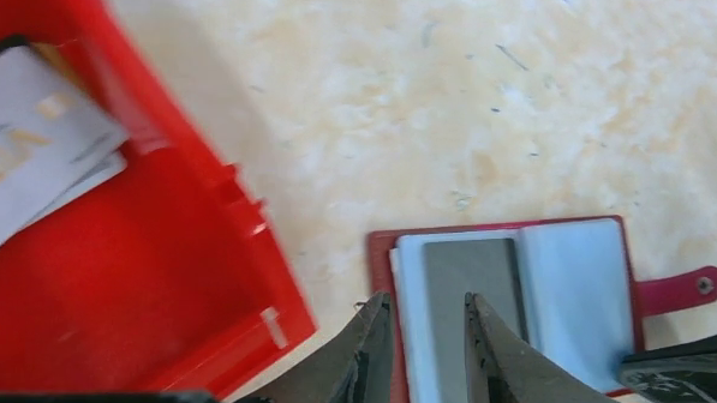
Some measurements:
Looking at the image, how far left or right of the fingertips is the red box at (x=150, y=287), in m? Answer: Left 0.118m
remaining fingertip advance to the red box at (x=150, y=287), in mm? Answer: Around 45mm
